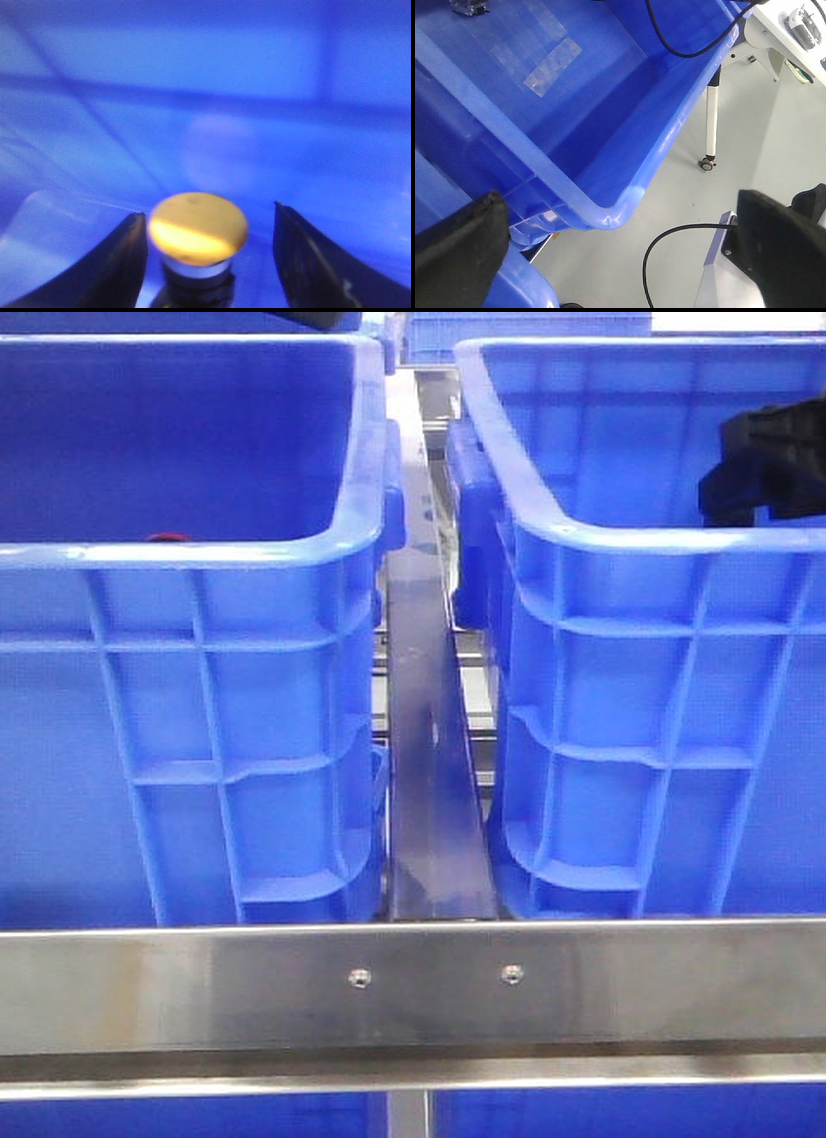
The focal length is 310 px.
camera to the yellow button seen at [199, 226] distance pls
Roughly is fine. Approx. 5 in.
